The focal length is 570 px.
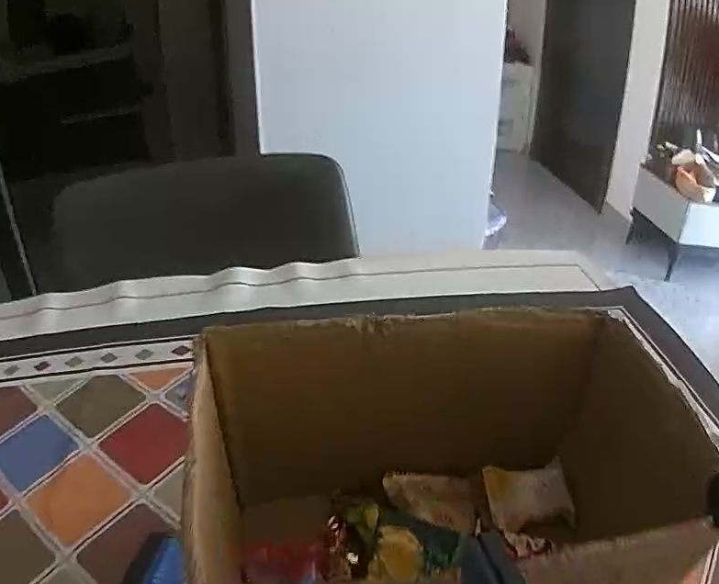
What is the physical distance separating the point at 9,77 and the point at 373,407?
11.031ft

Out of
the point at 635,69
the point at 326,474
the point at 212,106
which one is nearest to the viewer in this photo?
the point at 326,474

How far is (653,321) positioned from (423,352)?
1.333ft

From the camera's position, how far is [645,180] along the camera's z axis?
2.270 metres

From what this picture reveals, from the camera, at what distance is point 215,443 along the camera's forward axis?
0.273 meters

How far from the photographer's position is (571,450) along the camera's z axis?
347 mm

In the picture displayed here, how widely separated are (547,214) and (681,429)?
2645mm

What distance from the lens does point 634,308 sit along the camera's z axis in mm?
600

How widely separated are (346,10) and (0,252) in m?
1.141

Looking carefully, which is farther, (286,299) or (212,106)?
(212,106)

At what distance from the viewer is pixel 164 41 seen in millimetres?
1348

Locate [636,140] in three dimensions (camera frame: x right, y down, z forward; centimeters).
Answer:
(129.4, -75.8, 237.8)

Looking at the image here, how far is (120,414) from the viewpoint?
43.7cm

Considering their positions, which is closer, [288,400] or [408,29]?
[288,400]

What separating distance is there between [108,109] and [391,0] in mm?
2303

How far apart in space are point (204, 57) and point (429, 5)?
1.873ft

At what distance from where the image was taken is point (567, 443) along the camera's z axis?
352 mm

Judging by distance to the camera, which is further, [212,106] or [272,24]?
[212,106]

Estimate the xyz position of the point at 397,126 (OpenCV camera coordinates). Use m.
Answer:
(0.096, -0.414, 1.363)

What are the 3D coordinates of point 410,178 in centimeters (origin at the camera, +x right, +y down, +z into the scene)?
(13.4, -29.6, 144.6)

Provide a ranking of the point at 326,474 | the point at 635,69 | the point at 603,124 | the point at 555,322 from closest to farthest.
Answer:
1. the point at 555,322
2. the point at 326,474
3. the point at 635,69
4. the point at 603,124

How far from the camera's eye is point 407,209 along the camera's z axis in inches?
58.68

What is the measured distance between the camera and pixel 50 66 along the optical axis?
2.696 meters
